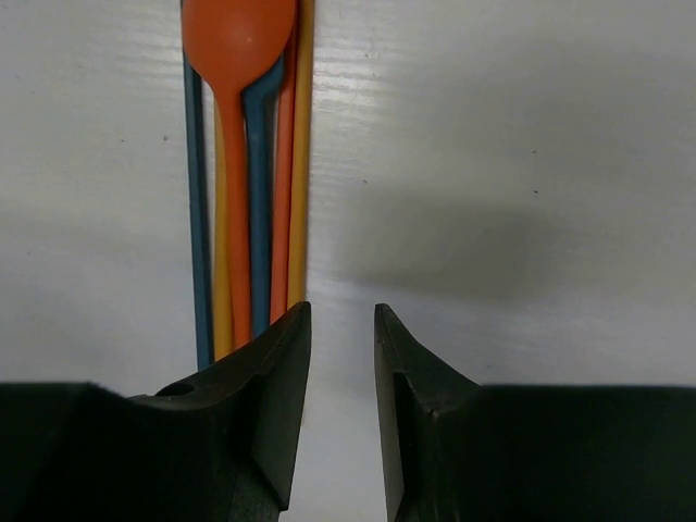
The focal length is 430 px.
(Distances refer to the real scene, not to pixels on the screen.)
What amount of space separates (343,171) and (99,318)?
13.4 centimetres

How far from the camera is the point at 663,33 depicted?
13.1cm

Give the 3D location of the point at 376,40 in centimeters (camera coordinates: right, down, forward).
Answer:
(0.6, -7.3, 14.2)

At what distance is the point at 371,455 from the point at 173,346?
0.348ft

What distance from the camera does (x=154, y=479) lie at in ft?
0.144

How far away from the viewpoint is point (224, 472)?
0.194ft

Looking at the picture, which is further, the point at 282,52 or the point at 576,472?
the point at 282,52

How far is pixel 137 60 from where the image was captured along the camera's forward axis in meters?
0.154

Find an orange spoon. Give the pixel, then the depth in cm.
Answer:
(237,33), 13.3 cm

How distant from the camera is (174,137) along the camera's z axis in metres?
0.162

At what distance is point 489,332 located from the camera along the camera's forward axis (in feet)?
0.569

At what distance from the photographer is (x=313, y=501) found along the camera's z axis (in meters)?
0.218

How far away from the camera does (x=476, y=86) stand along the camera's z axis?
143mm

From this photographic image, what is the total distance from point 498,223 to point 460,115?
0.136 feet

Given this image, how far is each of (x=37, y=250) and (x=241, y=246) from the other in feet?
0.324

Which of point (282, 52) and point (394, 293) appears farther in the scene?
point (394, 293)

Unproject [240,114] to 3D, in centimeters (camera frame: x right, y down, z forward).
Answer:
(-4.1, -5.0, 15.0)

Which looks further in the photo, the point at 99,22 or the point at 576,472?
the point at 99,22
